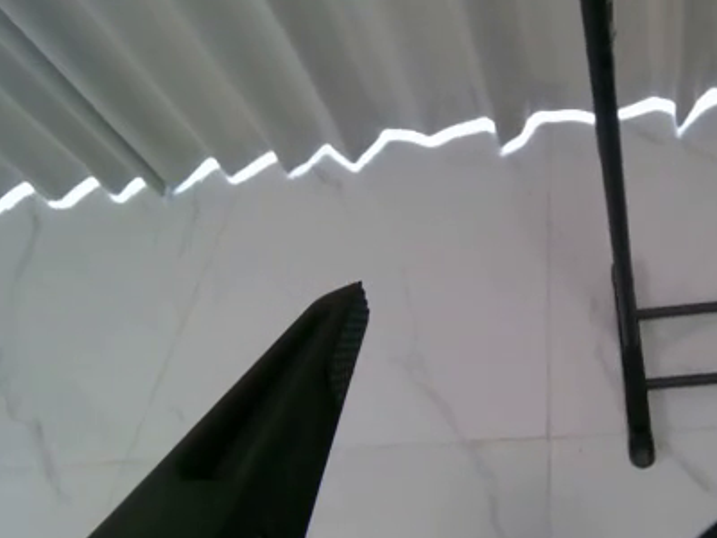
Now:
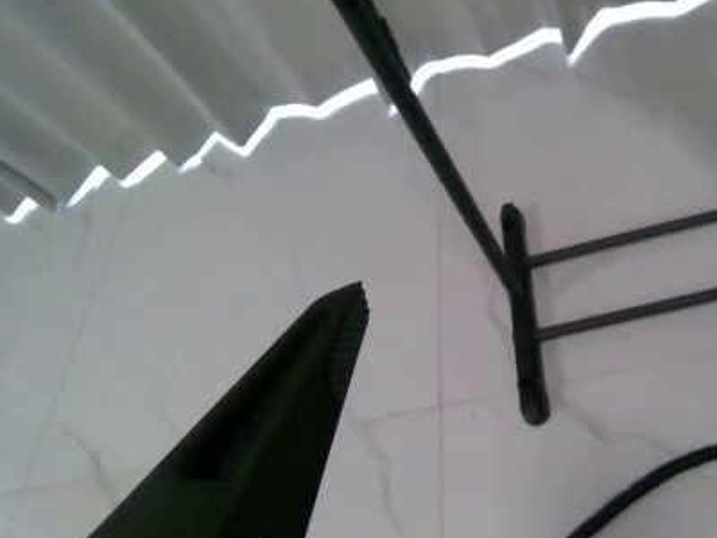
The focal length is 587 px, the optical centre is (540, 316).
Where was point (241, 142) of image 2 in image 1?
[353, 157]
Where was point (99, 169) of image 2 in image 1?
[210, 161]
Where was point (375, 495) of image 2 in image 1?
[483, 515]
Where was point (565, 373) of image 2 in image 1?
[671, 423]
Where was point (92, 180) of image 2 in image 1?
[201, 171]
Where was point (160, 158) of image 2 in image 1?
[270, 160]
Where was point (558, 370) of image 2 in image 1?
[664, 419]
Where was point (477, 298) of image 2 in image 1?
[586, 341]
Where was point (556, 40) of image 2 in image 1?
[667, 109]
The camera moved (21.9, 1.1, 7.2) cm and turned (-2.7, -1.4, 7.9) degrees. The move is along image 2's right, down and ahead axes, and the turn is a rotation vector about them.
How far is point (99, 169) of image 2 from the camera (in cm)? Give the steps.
In image 1: (210, 161)
Lens distortion: too large to triangulate
Depth by eye ≈ 138.7 cm
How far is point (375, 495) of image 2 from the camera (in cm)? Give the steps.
In image 1: (483, 515)
Lens distortion: small
Without the rotation = (483, 515) rotated by (2.7, 1.4, -7.9) degrees = (524, 489)
Disparity in x = 524 - 375 = 149 px
Pixels from centre = 524 - 540 = -16 px
Depth = (focal length * move right - pixels from centre * move ahead) / disparity = (587 * 21.9 - (-16) * 7.2) / 149 = (12855.3 - (-115.2)) / 149 = 12970.5 / 149 = 87.1 cm
